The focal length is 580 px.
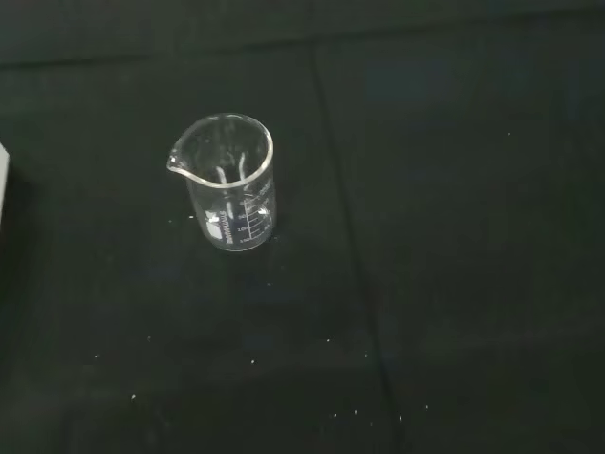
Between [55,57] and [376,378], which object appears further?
[55,57]

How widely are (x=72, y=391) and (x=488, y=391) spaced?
29.8cm

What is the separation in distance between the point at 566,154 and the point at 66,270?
17.44 inches

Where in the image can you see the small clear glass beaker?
(227,183)

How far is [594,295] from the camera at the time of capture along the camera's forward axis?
1.511 ft

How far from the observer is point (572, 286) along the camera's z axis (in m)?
0.465

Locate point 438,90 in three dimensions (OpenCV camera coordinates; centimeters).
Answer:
(13.3, -13.4, 57.2)

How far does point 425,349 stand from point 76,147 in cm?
35.2

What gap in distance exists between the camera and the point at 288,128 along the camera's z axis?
1.795 feet

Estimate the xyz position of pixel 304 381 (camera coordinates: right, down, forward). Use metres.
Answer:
(0.001, 0.113, 0.424)

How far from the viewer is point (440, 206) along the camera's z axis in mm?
502

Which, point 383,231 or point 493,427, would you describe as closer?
point 493,427

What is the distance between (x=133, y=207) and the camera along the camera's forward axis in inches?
19.70

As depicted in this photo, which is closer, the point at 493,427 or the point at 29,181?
the point at 493,427

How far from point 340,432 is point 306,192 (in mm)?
203

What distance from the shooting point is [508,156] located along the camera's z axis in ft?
1.742

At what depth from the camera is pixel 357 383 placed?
424mm

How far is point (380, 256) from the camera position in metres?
0.477
